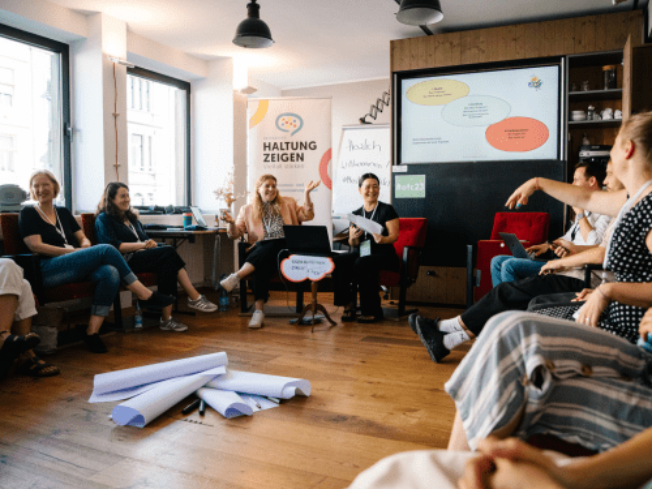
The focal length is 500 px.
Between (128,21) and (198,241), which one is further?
(198,241)

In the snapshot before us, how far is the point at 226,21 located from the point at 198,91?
5.27 ft

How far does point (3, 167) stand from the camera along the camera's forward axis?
454 cm

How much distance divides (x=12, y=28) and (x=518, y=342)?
209 inches

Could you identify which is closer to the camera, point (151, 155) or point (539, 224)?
point (539, 224)

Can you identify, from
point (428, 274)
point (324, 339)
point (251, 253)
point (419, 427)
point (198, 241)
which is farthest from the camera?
point (198, 241)

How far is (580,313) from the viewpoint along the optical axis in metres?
1.34

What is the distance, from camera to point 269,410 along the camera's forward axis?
7.48 feet

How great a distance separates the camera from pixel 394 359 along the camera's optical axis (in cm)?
311

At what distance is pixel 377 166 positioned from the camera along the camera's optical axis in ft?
23.4

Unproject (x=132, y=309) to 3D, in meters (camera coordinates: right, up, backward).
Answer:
(-1.88, -0.63, -4.89)

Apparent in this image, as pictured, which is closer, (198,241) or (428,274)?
(428,274)

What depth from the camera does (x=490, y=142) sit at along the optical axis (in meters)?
5.10

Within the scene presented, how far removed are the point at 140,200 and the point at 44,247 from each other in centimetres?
246

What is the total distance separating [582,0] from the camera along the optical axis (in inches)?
178

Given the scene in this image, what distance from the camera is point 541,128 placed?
491 centimetres

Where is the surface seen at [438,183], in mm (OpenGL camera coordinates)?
(1191, 645, -5224)

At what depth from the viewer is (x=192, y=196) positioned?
21.8ft

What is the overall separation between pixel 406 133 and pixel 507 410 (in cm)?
476

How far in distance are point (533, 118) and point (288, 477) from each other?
14.6 ft

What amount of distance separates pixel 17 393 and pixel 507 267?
2.95 m

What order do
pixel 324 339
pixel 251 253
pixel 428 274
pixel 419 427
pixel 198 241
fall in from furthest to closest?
1. pixel 198 241
2. pixel 428 274
3. pixel 251 253
4. pixel 324 339
5. pixel 419 427

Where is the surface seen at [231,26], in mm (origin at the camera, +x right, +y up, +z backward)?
(-991, 2290, -5295)
